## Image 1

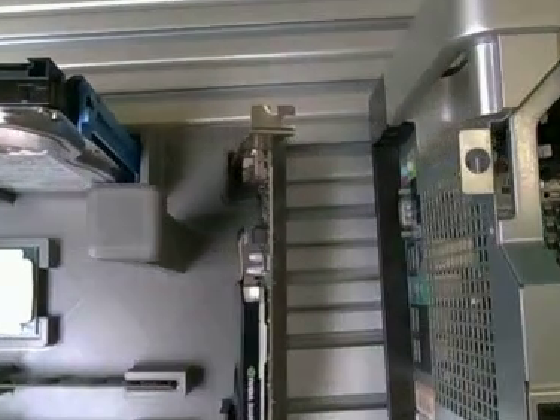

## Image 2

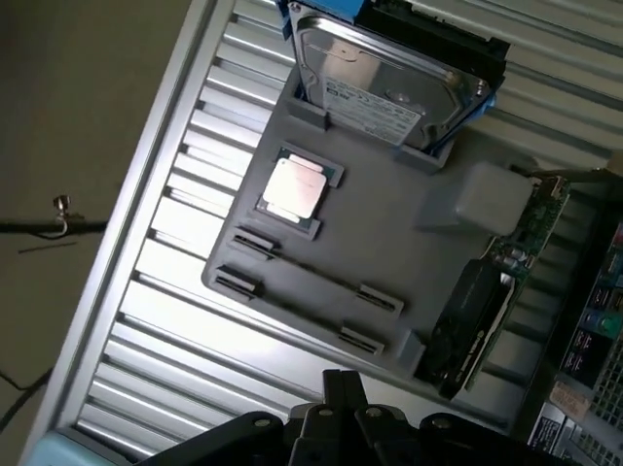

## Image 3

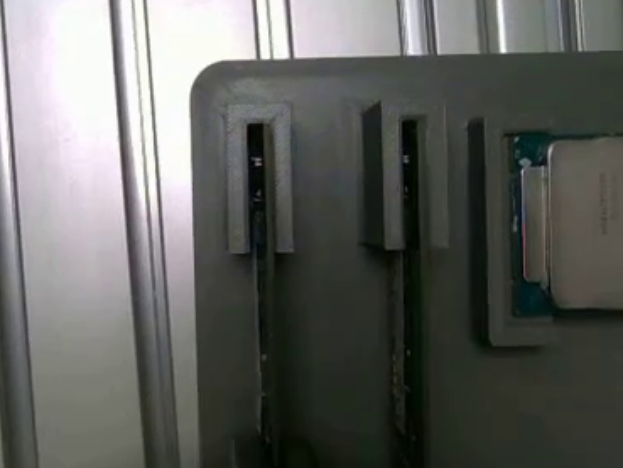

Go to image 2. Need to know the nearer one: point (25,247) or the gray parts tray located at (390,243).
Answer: Should be the gray parts tray located at (390,243).
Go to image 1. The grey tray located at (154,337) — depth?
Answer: Looks like 349 millimetres.
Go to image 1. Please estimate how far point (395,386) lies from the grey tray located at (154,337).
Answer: It comes to 148 millimetres.
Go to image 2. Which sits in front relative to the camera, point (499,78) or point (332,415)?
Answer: Point (332,415) sits closer.
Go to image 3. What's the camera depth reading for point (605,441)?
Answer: The depth is 189 millimetres.
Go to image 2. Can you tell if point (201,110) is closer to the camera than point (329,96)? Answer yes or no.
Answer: No
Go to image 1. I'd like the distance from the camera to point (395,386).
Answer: 343 millimetres or so.
